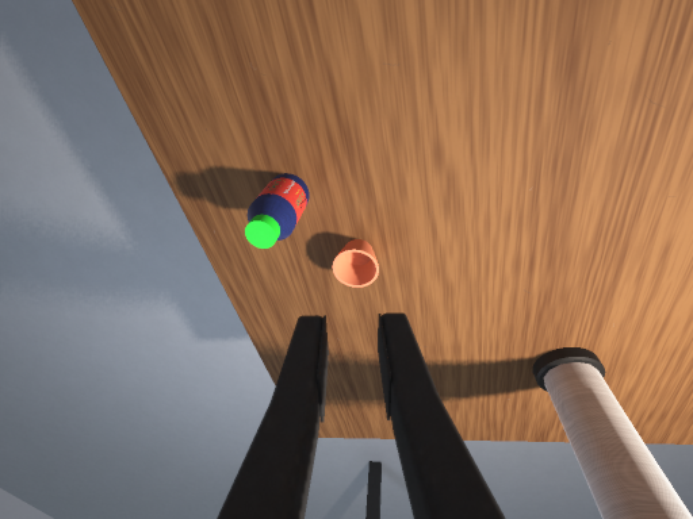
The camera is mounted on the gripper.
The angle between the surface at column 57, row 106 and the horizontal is 0°.
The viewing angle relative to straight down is 35°.
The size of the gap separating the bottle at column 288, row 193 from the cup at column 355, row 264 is 2.4 in.
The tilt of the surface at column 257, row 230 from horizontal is 0°.
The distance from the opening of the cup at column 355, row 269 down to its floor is 1.2 in.
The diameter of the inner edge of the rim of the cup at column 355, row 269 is 1.9 in.
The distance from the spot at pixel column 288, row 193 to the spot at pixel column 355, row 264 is 5.3 in.
